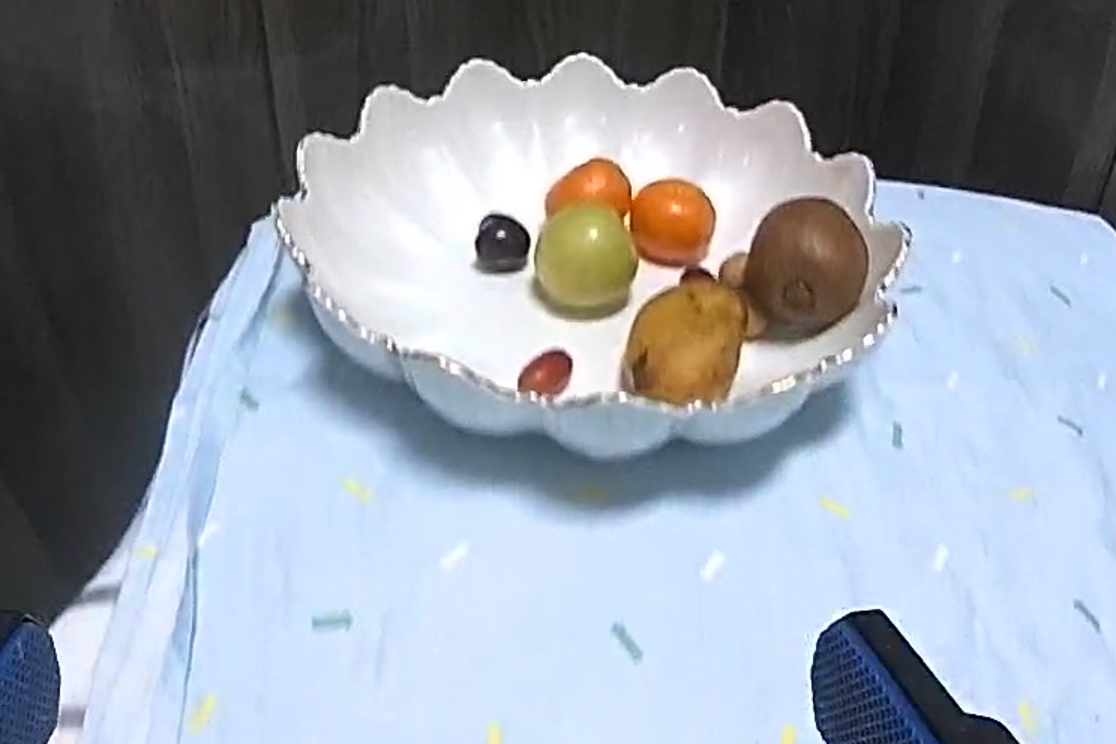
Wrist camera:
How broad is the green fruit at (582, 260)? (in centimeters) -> It's about 4.7 centimeters across.
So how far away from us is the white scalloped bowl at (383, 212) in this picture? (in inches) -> Estimated at 18.2 inches.
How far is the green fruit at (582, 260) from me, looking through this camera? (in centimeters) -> It's about 40.6 centimeters away.
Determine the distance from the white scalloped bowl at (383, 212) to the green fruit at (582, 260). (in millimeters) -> Best guess: 111 millimeters.
